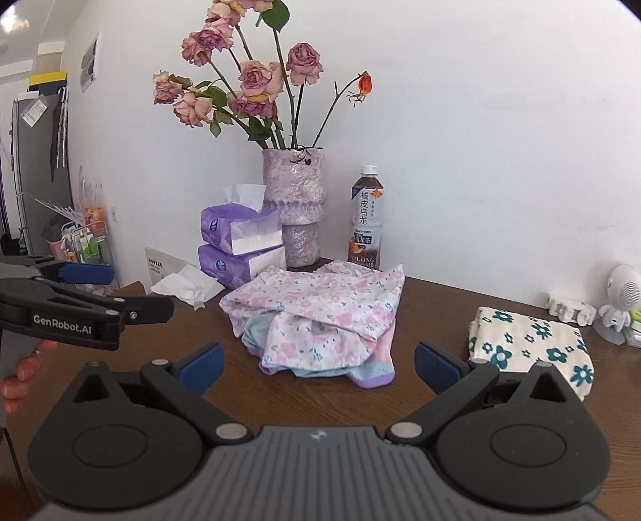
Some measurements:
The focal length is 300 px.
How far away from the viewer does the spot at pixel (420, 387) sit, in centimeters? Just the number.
30.9

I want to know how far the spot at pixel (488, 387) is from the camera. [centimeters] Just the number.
7.2

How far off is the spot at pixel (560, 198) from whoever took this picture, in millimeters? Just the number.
386

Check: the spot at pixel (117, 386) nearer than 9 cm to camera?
yes

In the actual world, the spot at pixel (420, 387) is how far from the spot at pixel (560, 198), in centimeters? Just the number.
40.7

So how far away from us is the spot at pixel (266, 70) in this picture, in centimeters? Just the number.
38.8

